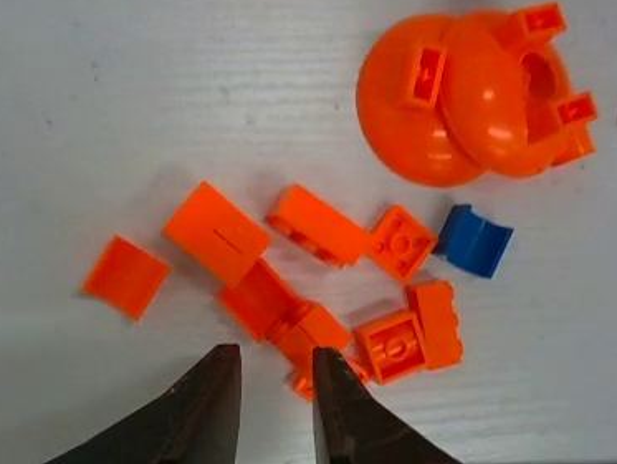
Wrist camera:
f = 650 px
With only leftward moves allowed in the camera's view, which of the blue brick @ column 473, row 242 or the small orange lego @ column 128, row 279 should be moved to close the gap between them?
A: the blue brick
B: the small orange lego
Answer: A
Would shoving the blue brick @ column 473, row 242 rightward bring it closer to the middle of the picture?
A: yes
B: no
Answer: B
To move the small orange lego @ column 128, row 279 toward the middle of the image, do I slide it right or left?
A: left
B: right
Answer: B
